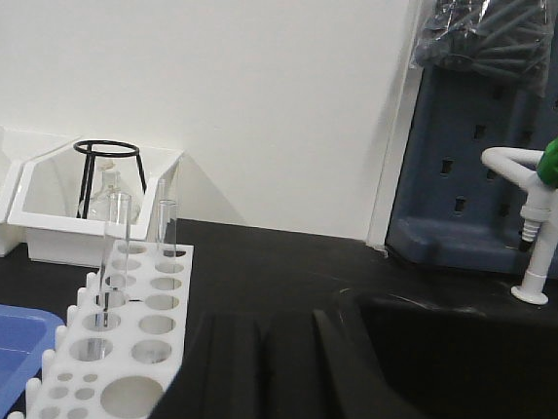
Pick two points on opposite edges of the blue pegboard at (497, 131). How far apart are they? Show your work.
Actual span ≈ 20.0 cm
Opposite edges: (415, 113), (546, 143)
Span in pixels = √((546 − 415)² + (143 − 113)²) = 134 px
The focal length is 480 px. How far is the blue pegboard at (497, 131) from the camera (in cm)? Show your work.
Depth = focal length × actual span ÷ span in pixels = 480 × 20.0 ÷ 134 = 71.6 cm
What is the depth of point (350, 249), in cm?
74.7
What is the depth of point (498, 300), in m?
0.634
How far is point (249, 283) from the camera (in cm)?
59.9
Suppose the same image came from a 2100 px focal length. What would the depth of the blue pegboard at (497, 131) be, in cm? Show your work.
Depth = focal length × actual span ÷ span in pixels = 2100 × 20.0 ÷ 134 = 313.4 cm
